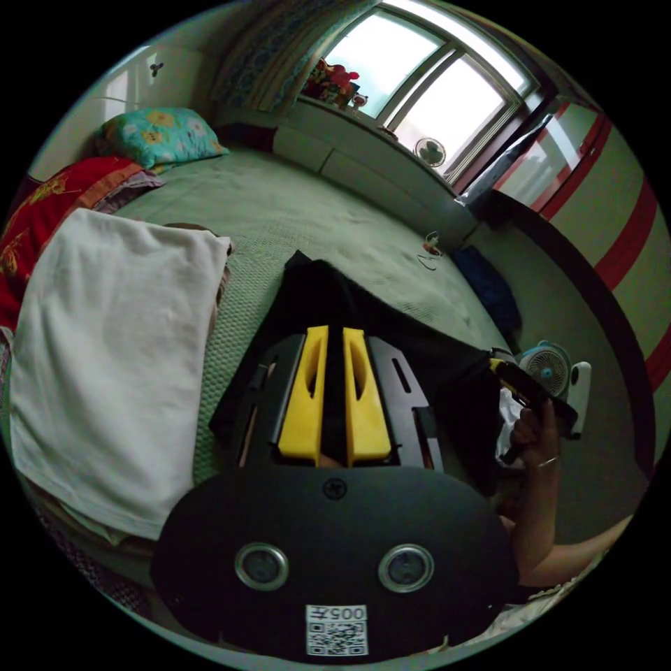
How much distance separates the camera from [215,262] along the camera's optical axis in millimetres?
198

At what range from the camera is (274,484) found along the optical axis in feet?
0.152

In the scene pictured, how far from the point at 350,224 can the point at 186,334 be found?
0.757 meters

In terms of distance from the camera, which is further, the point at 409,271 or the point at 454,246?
the point at 454,246

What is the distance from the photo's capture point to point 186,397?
0.462ft

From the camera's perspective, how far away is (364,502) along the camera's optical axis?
0.141 feet

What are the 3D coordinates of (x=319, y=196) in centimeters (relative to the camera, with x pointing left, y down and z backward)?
(8.6, -66.2, -76.3)

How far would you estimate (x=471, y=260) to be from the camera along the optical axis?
1376 mm

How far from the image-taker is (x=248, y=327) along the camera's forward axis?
0.855 ft

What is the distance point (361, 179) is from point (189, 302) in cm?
157.1

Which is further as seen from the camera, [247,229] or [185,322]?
[247,229]

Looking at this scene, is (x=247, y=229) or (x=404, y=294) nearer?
(x=247, y=229)

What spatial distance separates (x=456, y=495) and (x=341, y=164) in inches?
65.75

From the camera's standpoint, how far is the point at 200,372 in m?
0.161

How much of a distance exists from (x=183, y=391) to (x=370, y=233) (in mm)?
852

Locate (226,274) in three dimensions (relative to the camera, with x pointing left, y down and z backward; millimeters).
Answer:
(148, -87, -229)

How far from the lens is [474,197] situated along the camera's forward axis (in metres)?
1.025

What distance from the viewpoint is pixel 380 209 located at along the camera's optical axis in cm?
124.8

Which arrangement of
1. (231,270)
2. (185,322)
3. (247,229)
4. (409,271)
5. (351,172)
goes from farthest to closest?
(351,172) → (409,271) → (247,229) → (231,270) → (185,322)

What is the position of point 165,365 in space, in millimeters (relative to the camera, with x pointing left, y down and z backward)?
(156, 24, -135)

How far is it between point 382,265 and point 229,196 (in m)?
0.536

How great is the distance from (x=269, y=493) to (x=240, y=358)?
8.57 inches

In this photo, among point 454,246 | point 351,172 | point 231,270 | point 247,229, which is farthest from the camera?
point 454,246
